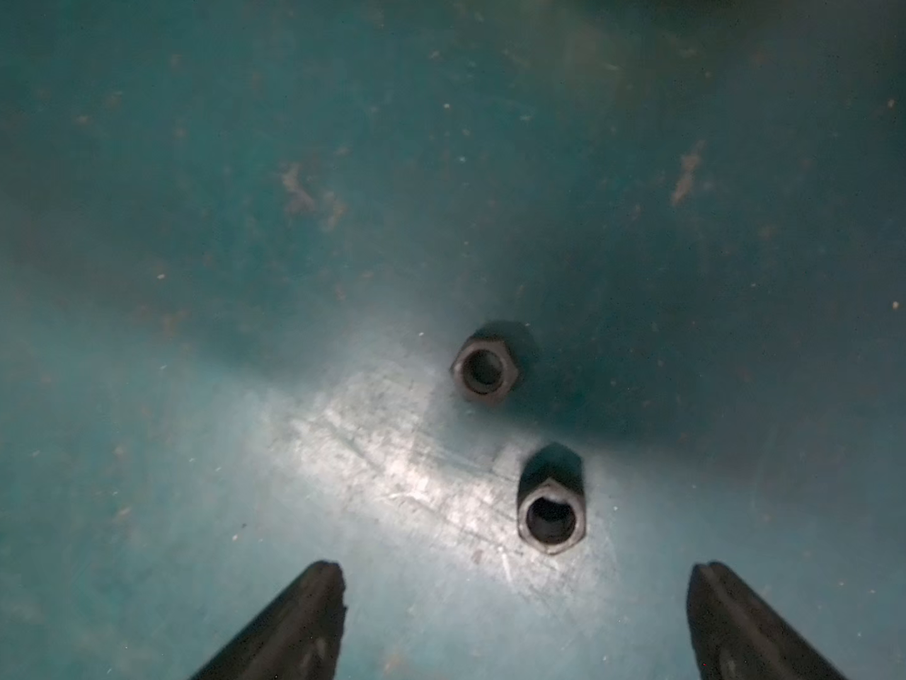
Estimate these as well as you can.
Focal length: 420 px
The black nut at column 484, row 365 is approximately 19mm in width.
In camera coordinates, the black nut at column 484, row 365 has a depth of 131mm.
